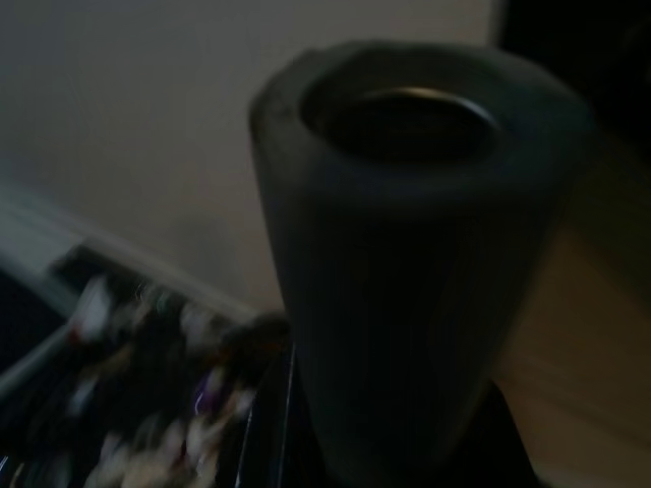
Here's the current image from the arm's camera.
**Question:** Which has the lower depth value, the surface at column 527, row 180 or the surface at column 218, row 306?
(A) the surface at column 218, row 306 (B) the surface at column 527, row 180
**Answer:** (B)

**Question:** Is the surface at column 221, row 294 nearer than 80 centimeters to the camera or not?
(A) No (B) Yes
**Answer:** (B)

**Question:** Say the depth of the surface at column 306, row 418.
(A) 6.5 centimeters (B) 3.5 centimeters (C) 1.9 centimeters (D) 11.8 centimeters
**Answer:** (A)

**Question:** What's the z-distance of the surface at column 233, row 309 from the camera?
(A) 75.1 centimeters (B) 48.0 centimeters
**Answer:** (B)

**Question:** I'd like to know the distance between the surface at column 218, row 306 and the surface at column 319, row 195.
(A) 49.8 centimeters (B) 81.5 centimeters
**Answer:** (A)

**Question:** Compute the depth of the surface at column 319, row 195 in camera coordinates.
(A) 0.6 centimeters (B) 1.1 centimeters (C) 2.2 centimeters (D) 4.4 centimeters
**Answer:** (D)

**Question:** What depth does the camera see the surface at column 118, row 278 at?
(A) 56.5 centimeters (B) 100.0 centimeters
**Answer:** (A)

